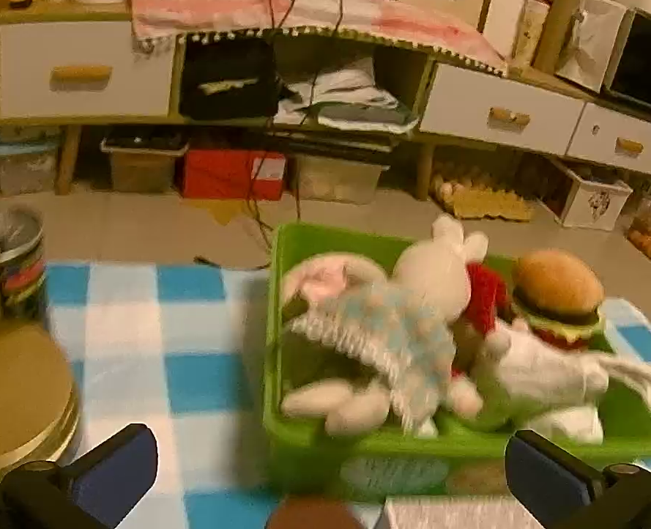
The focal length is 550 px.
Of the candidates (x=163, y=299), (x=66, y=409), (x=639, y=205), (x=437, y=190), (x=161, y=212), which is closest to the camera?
(x=66, y=409)

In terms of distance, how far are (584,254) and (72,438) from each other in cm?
147.1

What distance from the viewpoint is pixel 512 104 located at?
1262 mm

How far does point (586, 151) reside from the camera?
55.48 inches

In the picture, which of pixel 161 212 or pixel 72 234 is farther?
pixel 161 212

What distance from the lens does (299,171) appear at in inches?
49.19

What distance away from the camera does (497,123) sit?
4.207 feet

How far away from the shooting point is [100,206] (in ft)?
3.658

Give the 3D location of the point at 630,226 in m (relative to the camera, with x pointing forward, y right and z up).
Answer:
(1.572, 0.980, 0.138)

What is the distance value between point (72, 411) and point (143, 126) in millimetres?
1034

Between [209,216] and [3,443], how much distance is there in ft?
3.333

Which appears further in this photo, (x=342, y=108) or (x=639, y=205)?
(x=639, y=205)

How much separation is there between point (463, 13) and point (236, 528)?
145.6 centimetres

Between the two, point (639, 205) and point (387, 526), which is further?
point (639, 205)

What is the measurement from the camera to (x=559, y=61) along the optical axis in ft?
4.610

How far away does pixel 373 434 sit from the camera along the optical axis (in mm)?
257

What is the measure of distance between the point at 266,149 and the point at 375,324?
3.212ft

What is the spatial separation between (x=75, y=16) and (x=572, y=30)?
4.141ft

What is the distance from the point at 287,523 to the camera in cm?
27.0

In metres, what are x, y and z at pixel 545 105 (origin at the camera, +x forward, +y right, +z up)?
(1.290, 0.559, 0.415)

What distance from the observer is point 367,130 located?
3.886ft

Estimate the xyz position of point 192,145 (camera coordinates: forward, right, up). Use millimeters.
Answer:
(1145, -285, 259)

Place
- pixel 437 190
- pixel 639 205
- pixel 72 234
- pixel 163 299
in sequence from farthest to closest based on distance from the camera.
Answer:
pixel 639 205, pixel 437 190, pixel 72 234, pixel 163 299
